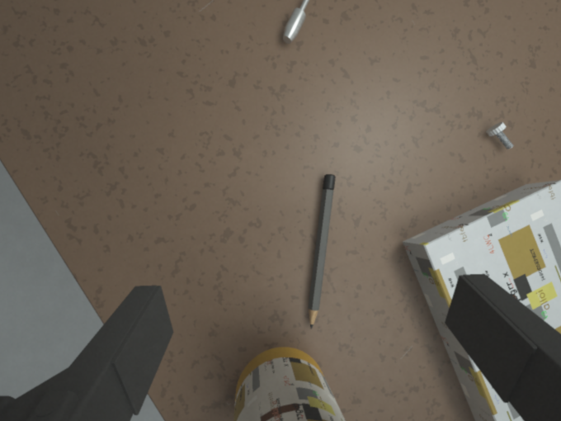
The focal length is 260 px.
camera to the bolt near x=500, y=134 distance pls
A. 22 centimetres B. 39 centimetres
A. 22 centimetres
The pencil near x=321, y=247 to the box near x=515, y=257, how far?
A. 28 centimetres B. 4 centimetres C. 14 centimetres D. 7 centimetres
C. 14 centimetres
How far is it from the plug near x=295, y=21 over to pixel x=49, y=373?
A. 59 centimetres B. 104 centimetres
B. 104 centimetres
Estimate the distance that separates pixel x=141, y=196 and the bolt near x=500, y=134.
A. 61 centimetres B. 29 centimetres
B. 29 centimetres
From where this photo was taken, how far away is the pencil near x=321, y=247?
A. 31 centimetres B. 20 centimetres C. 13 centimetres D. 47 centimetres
B. 20 centimetres
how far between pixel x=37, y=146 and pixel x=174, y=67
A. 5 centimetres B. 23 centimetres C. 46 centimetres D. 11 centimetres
D. 11 centimetres
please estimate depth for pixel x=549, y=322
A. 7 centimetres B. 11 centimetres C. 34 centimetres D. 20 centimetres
D. 20 centimetres
